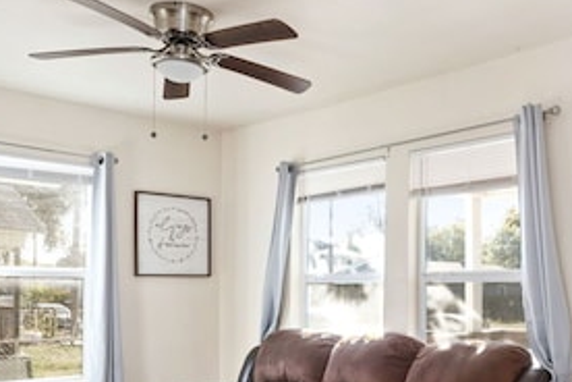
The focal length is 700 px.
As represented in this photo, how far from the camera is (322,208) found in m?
5.09

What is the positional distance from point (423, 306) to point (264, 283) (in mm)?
1448

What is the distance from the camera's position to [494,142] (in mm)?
3886

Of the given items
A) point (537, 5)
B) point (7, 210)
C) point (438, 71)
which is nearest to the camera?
point (537, 5)

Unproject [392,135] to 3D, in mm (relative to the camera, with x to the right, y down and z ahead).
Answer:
(687, -344, 4496)

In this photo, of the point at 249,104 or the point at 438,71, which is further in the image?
the point at 249,104

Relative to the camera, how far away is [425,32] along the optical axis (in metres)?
3.60

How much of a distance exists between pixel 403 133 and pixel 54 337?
9.05 ft

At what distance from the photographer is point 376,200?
4646 mm

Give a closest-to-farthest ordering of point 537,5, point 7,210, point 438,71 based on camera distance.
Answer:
point 537,5
point 438,71
point 7,210

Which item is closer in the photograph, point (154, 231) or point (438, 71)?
point (438, 71)

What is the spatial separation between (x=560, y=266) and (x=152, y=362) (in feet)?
10.6

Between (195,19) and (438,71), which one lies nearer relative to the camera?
(195,19)

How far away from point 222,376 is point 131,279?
1.10 m

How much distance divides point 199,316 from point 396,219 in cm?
205

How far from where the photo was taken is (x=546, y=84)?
361cm

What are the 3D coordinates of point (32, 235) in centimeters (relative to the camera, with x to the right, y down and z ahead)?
(-167, 32, 507)

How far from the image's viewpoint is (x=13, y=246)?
4.98 metres

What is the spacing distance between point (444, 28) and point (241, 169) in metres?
2.62

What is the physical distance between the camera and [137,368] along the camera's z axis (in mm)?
5299

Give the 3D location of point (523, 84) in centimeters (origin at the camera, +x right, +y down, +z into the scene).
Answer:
(128, -58, 373)

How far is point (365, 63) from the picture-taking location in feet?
13.5

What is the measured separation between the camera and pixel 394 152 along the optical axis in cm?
446
